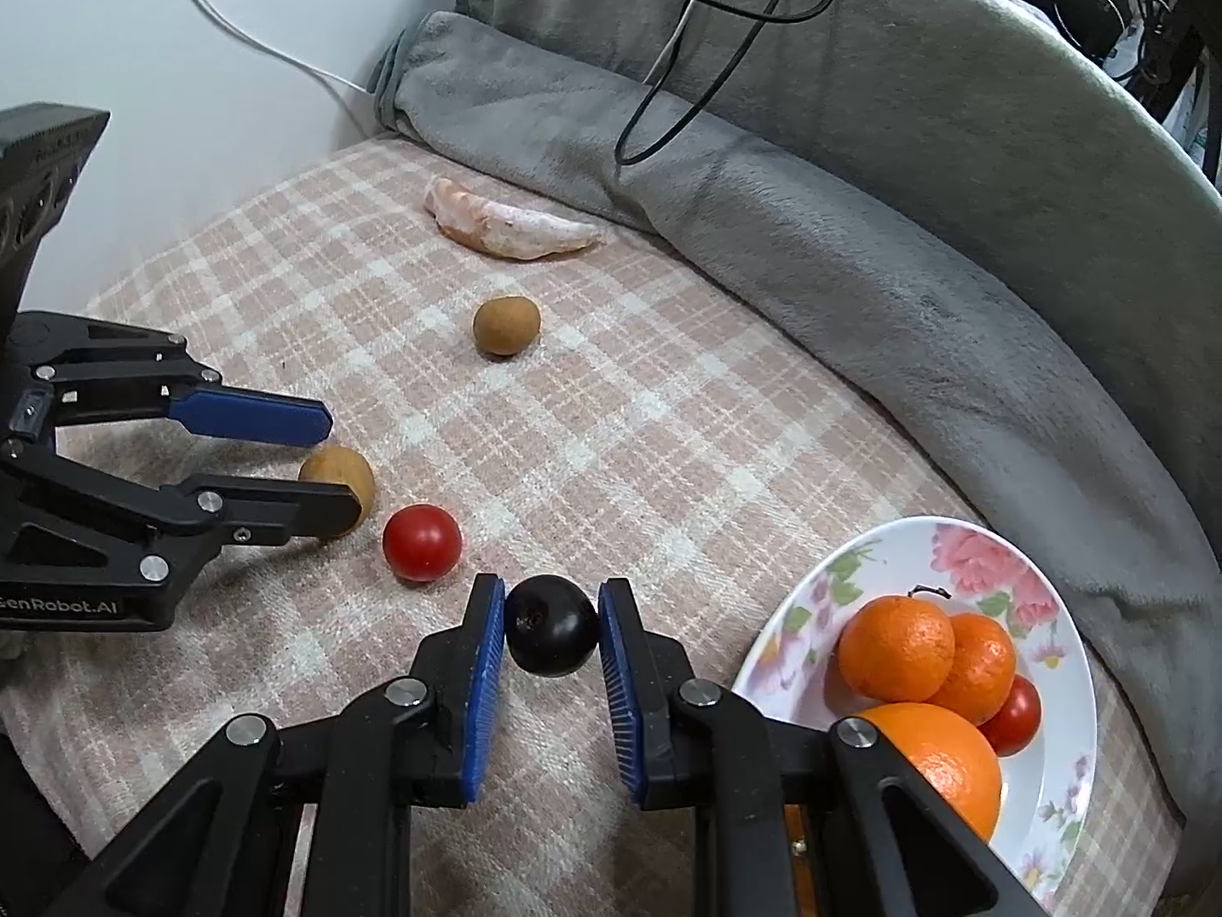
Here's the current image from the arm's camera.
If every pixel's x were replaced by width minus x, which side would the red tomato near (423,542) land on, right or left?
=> Right.
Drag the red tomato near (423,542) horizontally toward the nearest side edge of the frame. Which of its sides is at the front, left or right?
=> Left.
